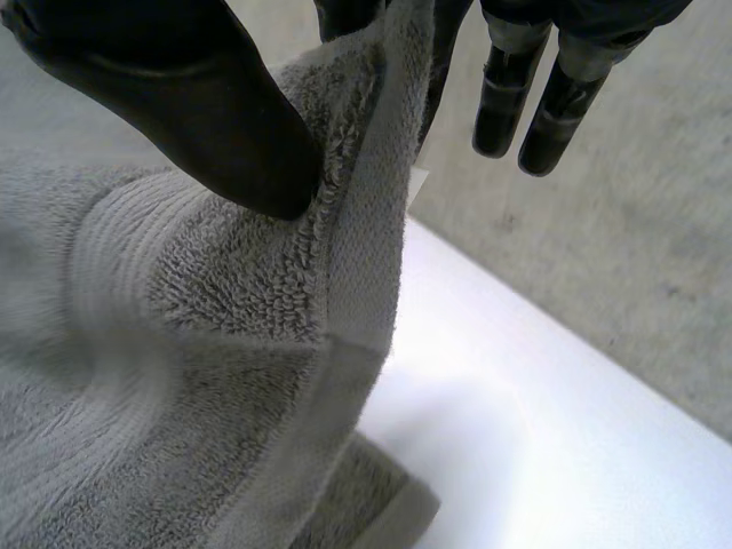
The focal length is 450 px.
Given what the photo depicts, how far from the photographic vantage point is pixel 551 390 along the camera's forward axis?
0.45m

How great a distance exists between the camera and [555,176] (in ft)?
1.84

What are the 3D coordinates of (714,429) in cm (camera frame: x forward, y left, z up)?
(49.2, -38.9, -17.5)

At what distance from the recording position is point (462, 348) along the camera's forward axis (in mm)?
451

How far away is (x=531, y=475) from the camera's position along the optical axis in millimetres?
363

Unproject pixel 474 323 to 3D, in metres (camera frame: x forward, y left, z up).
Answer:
(0.487, -0.121, -0.056)

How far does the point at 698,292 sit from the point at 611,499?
0.26 metres

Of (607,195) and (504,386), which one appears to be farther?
(607,195)

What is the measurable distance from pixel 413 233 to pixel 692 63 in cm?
36.1

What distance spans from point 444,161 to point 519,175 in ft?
0.36

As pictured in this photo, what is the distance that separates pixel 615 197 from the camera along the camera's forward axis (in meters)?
0.52

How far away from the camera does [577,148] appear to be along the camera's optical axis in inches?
21.30

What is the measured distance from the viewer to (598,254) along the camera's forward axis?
1.775 feet

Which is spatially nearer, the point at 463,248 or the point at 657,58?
the point at 657,58

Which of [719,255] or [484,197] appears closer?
[719,255]

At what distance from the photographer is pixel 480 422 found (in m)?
0.39
